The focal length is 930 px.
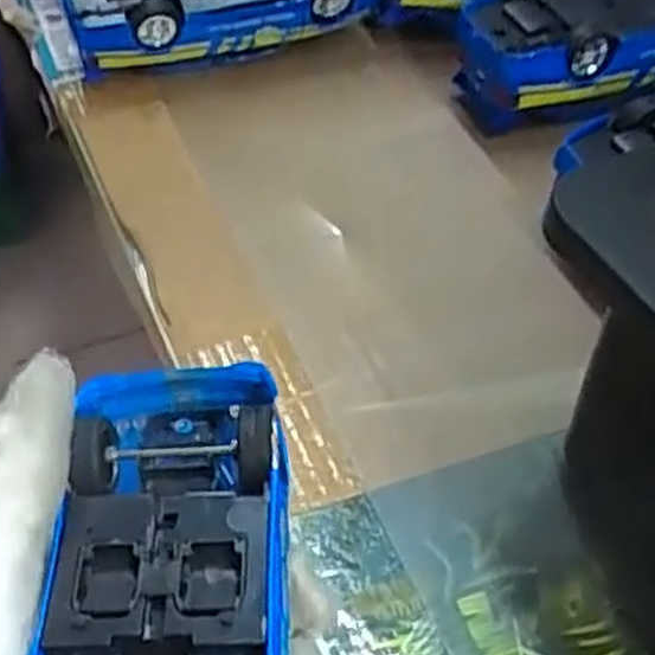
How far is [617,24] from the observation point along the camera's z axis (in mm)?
373

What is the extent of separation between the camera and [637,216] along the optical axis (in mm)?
216

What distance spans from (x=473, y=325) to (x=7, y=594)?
0.613ft

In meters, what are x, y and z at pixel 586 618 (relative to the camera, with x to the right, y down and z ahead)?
(0.068, 0.078, 0.251)

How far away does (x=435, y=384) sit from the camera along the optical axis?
0.301 meters

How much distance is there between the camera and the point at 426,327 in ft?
1.041

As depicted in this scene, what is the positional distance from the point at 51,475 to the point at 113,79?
245 mm

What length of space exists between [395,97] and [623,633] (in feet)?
0.811

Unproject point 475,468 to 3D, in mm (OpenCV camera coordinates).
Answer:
(43, 42, 280)

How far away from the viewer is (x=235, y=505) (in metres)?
0.204

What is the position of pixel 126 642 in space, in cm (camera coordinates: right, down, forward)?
(-4.2, 6.5, 18.4)

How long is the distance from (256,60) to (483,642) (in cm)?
27.4

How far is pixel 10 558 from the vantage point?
0.182 metres

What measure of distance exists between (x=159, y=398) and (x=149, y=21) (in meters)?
0.193

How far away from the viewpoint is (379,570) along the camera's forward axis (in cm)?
25.4

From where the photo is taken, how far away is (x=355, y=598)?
0.249 metres

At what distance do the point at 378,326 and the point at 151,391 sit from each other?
0.102 m

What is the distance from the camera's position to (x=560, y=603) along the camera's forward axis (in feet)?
0.829
